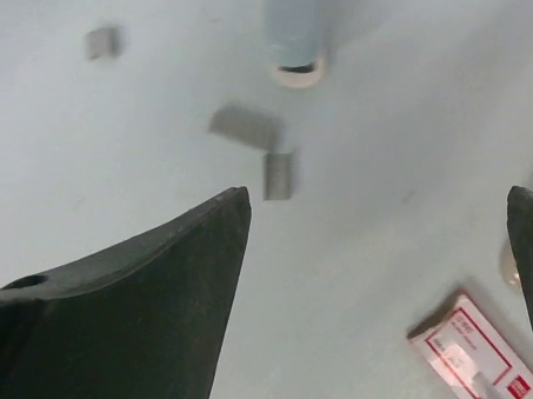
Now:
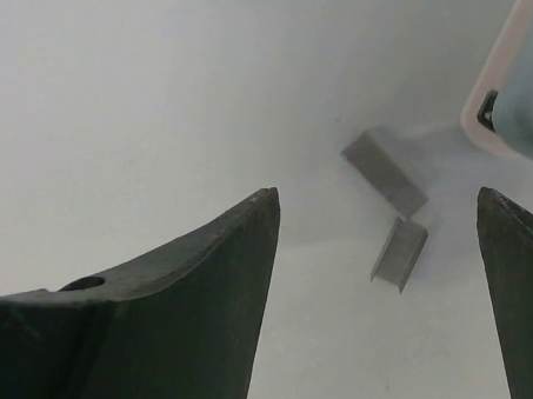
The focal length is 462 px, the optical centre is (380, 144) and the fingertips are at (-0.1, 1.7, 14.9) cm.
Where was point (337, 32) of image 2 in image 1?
[177, 62]
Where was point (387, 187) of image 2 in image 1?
[251, 138]
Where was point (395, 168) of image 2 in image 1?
[251, 126]
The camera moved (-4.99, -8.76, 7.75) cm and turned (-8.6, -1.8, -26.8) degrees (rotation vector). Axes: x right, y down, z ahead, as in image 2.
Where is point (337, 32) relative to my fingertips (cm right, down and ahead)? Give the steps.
In image 1: (177, 62)
Lens distortion: small
Without the rotation = (177, 62) rotated by (8.6, 1.8, 26.8) degrees = (261, -93)
Shift in y = -93 − 32 = -125 px
Pixels from centre = -93 − 144 = -237 px
Depth = (focal length × move down − pixels from centre × move ahead) ÷ shift = (462 × (-8.76) − (-237) × 7.75) ÷ (-125) = (-4047.12 − (-1836.75)) ÷ (-125) = -2210.37 ÷ (-125) = 17.7 cm
Right of the camera = (x − centre x) × depth ÷ focal length = (337 − 380) × 17.7 ÷ 462 = -1.6 cm
Down from the camera = (y − centre y) × depth ÷ focal length = (32 − 144) × 17.7 ÷ 462 = -4.3 cm
Offset = (right, down, depth) − fingertips = (-1.6, -4.3, 17.7) − (-0.1, 1.7, 14.9) = (-1.5, -6.0, 2.8) cm
Between the fingers? no
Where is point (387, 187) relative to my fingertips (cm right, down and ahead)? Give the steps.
In image 1: (251, 138)
Lens distortion: small
Without the rotation = (251, 138) rotated by (8.6, 1.8, 26.8) degrees = (296, 15)
Shift in y = 15 − 187 = -172 px
Pixels from centre = 15 − 144 = -129 px
Depth = (focal length × move down − pixels from centre × move ahead) ÷ shift = (462 × (-8.76) − (-129) × 7.75) ÷ (-172) = (-4047.12 − (-999.75)) ÷ (-172) = -3047.37 ÷ (-172) = 17.7 cm
Right of the camera = (x − centre x) × depth ÷ focal length = (387 − 380) × 17.7 ÷ 462 = 0.3 cm
Down from the camera = (y − centre y) × depth ÷ focal length = (187 − 144) × 17.7 ÷ 462 = 1.6 cm
Offset = (right, down, depth) − fingertips = (0.3, 1.6, 17.7) − (-0.1, 1.7, 14.9) = (0.4, -0.1, 2.8) cm
Between the fingers? no
